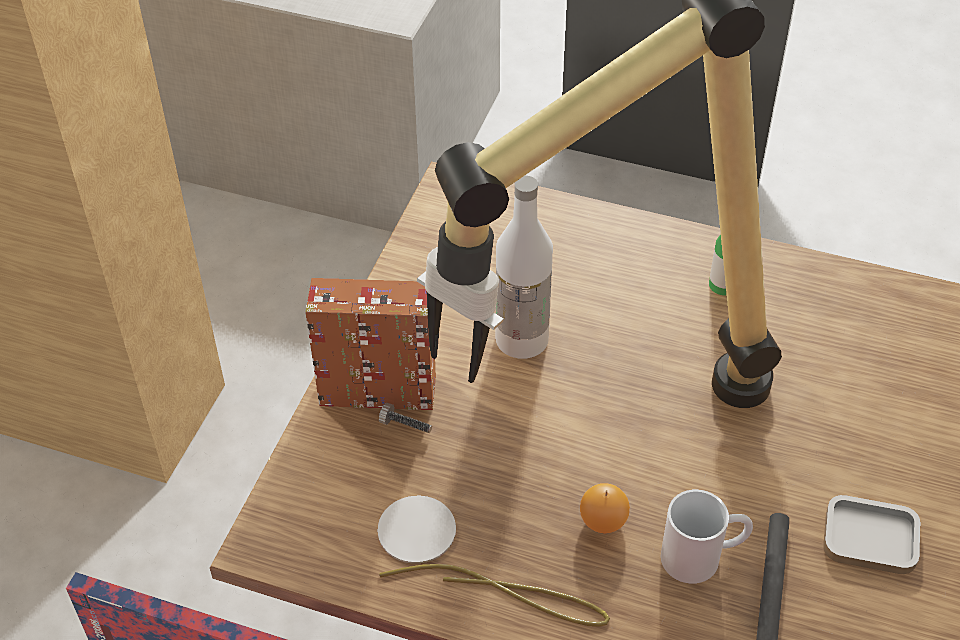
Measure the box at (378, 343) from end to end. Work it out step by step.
Real size: about 15.5 cm
Endpoints: (310, 342), (429, 345)
Size in pixels = sqrt((429 - 310)^2 + (345 - 342)^2) = 119 px
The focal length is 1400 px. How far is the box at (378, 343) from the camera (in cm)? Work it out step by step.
Depth = focal length * real size / size in pixels = 1400 * 15.5 / 119 = 182.4 cm
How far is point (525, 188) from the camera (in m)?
1.77
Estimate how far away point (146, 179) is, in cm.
240.0
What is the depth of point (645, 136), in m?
3.33
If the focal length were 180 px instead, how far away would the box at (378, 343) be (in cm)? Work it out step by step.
Depth = focal length * real size / size in pixels = 180 * 15.5 / 119 = 23.4 cm
